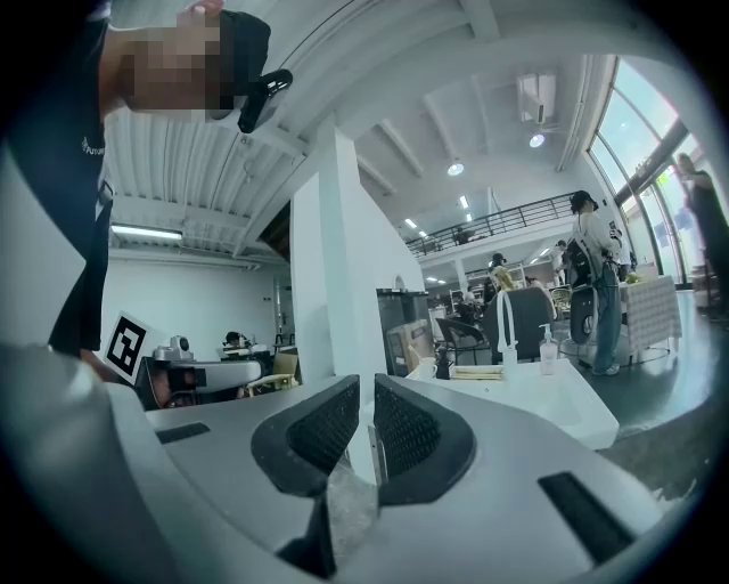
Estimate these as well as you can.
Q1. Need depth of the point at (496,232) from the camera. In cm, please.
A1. around 466cm

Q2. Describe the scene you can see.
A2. You are in a large, bright indoor space with white walls, a high ceiling and tall windows on the right. Your gripper's dark textured jaws are in the foreground, with a white sink just beyond them and a person in dark clothing close by on the left. Other people, chairs and tables are in the background, below a railed upper level.

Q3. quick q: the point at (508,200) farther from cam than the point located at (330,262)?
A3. yes

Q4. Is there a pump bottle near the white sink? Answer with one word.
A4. Yes

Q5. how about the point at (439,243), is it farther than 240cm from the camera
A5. yes

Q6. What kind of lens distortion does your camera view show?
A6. Strong fisheye distortion with dark corners

